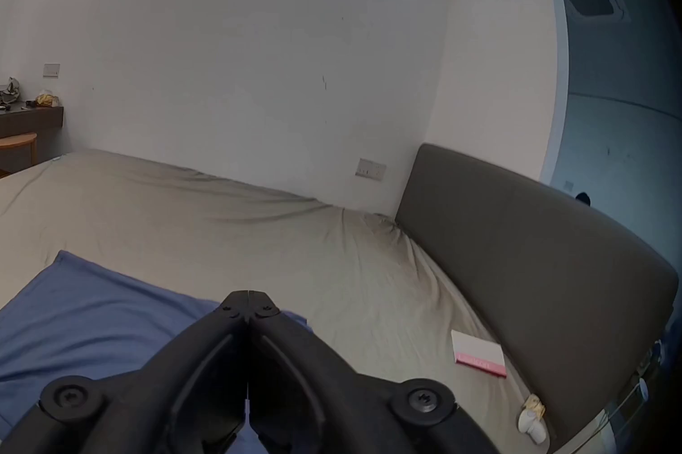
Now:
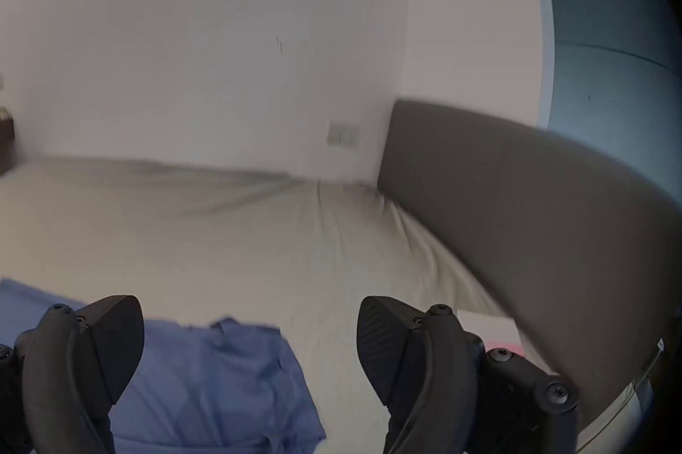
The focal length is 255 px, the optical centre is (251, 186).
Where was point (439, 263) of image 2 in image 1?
[441, 290]
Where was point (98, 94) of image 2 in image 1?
[153, 100]
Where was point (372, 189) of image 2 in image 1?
[390, 221]
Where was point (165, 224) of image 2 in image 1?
[210, 227]
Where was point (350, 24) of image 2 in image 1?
[388, 68]
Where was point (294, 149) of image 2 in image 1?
[324, 176]
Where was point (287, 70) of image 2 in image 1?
[327, 105]
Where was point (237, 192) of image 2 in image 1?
[271, 208]
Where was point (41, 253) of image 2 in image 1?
[96, 234]
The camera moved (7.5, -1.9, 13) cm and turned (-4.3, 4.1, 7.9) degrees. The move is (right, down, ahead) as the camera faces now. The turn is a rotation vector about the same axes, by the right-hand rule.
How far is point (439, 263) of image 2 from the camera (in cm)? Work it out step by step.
In image 1: (441, 290)
Lens distortion: too large to triangulate
Depth ≈ 68.7 cm
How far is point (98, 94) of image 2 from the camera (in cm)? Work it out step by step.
In image 1: (153, 100)
Lens distortion: too large to triangulate
Depth ≈ 114.2 cm
